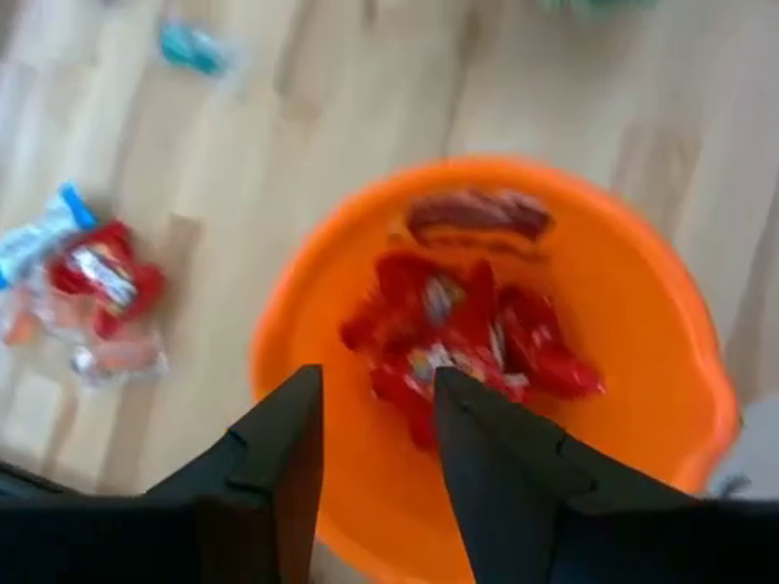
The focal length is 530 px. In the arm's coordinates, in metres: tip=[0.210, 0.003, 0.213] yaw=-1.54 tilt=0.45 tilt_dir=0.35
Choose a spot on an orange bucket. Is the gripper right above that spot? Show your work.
Orange bucket: pixel (596, 260)
Going straight down, the gripper lands at: (401, 357)
Error right in the picture ~ 0.080 m
Error up in the picture ~ 0.042 m
Picture right, in the arm's axes = (cos(yaw), sin(yaw)) = (cos(-1.54), sin(-1.54)) = (0.031, -1.000)
Picture up, in the arm's axes = (-sin(yaw), cos(yaw)) = (1.000, 0.031)
Move = error right * picture right + error up * picture up = 0.080 * (0.031, -1.000) + 0.042 * (1.000, 0.031) = (0.044, -0.079) m
New position = tip + move = (0.210, 0.003) + (0.044, -0.079) = (0.254, -0.076) m
Length of the move = sqrt(0.044**2 + (-0.079)**2) = 0.090 m
Lined up (within 0.02 m)? 0.090 >= 0.02, so no
